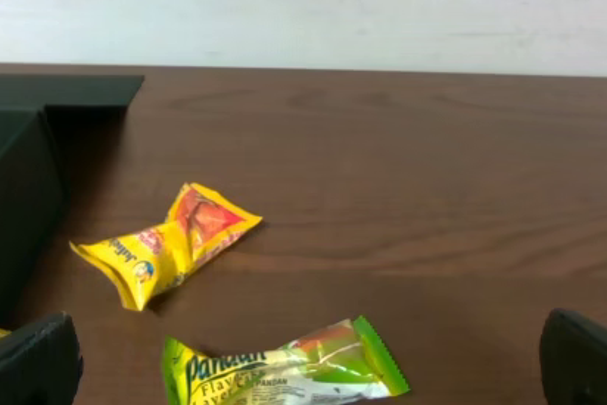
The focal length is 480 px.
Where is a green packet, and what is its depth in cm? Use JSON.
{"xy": [242, 393], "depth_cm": 23.1}
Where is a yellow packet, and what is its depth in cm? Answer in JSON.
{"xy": [148, 261], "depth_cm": 28.8}
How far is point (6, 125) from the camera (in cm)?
33.0
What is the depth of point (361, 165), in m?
0.433
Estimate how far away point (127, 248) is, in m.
0.293
